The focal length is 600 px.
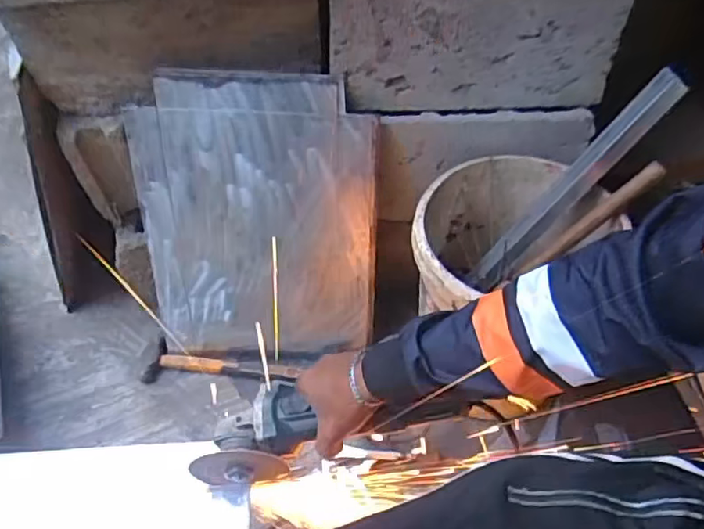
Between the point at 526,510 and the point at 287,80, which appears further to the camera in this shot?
the point at 287,80

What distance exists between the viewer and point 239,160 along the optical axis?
2.980ft

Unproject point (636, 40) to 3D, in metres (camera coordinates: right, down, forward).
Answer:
(0.517, -0.404, 1.111)

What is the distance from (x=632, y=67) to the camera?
3.757 feet

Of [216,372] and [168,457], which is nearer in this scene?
[168,457]

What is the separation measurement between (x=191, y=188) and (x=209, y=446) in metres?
0.432

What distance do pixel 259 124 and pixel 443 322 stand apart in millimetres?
488

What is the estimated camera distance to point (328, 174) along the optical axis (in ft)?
3.017

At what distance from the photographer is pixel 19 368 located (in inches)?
41.57

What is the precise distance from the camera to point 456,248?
1007mm

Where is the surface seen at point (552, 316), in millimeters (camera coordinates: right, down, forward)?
(151, 40, 445)

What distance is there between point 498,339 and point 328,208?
530 mm

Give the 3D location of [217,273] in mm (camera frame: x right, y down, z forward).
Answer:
(-219, 17, 1004)

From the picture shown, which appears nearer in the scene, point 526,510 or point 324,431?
point 526,510

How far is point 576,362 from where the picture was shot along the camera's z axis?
1.445 ft

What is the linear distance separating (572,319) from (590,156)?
0.483 meters

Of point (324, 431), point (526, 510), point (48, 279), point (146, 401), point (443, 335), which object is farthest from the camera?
point (48, 279)

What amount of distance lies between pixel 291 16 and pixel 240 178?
0.234m

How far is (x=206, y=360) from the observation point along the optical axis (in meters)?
1.063

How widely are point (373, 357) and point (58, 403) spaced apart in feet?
2.384

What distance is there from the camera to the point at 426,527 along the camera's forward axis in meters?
0.412

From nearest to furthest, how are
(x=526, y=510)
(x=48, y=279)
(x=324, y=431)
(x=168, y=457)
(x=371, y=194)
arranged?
(x=526, y=510) → (x=324, y=431) → (x=168, y=457) → (x=371, y=194) → (x=48, y=279)

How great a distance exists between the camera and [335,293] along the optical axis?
3.282 ft
